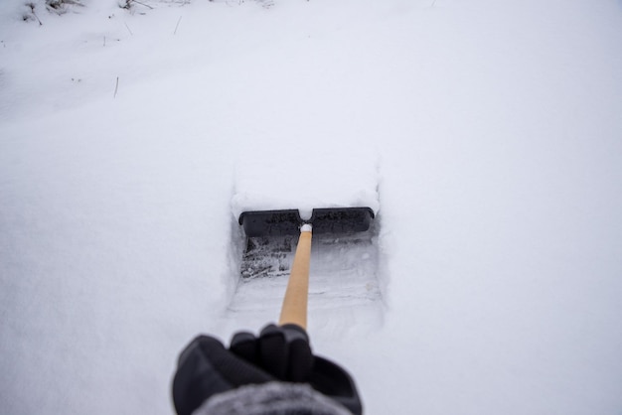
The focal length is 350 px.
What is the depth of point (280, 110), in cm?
143.7
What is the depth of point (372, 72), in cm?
154.7
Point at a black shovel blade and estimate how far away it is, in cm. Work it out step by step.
Location: (295, 221)
Edges: (239, 223), (373, 217)
Size in the image = sqrt((373 - 239)**2 + (223 - 217)**2) = 134 px
Physical size ~ 45.6 cm
Distance from the camera = focal length * physical size / size in the image = 350 * 45.6 / 134 = 119.1 cm
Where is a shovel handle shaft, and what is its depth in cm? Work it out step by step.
Location: (298, 284)
Edges: (292, 323), (306, 228)
Size in the image = sqrt((306 - 292)**2 + (323 - 228)**2) = 96 px
Physical size ~ 21.4 cm
Distance from the camera = focal length * physical size / size in the image = 350 * 21.4 / 96 = 78.0 cm
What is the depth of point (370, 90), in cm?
148.2
